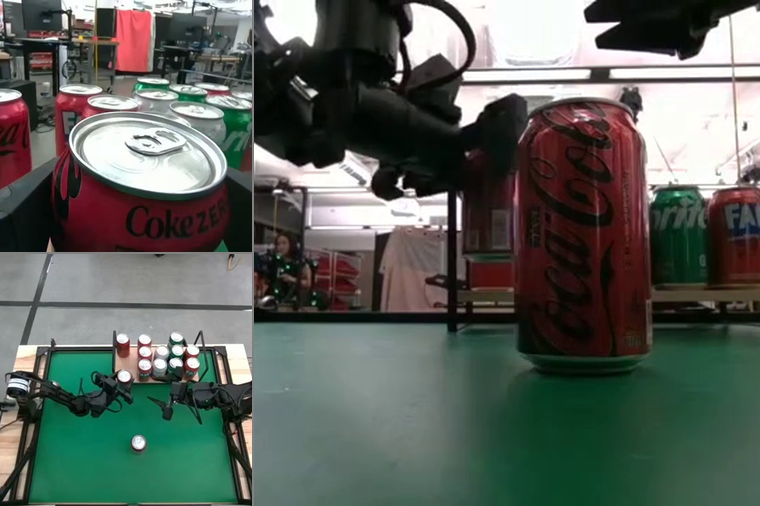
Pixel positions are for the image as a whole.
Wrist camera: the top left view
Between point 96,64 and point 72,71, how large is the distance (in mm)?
1055

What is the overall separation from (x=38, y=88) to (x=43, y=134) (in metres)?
1.536

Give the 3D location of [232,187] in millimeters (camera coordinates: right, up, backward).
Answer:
(38, -22, -83)

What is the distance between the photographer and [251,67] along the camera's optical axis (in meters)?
5.152

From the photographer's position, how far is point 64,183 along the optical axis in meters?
0.068

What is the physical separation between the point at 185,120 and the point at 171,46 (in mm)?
4037

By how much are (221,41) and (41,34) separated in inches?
138.51

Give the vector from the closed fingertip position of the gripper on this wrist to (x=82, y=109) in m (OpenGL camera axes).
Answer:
(-0.053, 0.039, -0.150)

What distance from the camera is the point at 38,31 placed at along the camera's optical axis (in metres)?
3.007

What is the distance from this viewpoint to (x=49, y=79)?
15.328 ft

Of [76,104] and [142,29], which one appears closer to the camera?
[76,104]

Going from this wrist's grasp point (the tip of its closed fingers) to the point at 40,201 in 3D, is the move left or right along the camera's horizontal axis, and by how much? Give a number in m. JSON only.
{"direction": "left", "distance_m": 0.032}

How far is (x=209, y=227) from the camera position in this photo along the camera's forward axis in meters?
0.064

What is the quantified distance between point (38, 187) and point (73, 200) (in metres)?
0.016

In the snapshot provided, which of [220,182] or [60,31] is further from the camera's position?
[60,31]

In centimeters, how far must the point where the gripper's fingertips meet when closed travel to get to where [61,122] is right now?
18.4

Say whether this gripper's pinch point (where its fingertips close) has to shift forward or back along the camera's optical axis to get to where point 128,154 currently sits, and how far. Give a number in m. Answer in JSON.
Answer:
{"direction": "back", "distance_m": 0.039}

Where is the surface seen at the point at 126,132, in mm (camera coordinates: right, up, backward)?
(0, -2, -84)

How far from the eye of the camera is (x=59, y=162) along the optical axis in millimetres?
78

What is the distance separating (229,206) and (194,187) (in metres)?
0.029

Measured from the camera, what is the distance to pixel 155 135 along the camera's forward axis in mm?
83

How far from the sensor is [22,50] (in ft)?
9.598

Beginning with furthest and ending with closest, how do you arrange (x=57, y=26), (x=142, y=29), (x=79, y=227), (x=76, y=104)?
(x=142, y=29) > (x=57, y=26) > (x=76, y=104) > (x=79, y=227)

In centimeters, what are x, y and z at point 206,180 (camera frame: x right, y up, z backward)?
(2.3, -1.6, -6.7)

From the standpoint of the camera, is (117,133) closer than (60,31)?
Yes

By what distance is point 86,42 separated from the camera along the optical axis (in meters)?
3.728

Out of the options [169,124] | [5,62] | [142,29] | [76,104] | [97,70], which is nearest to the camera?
[169,124]
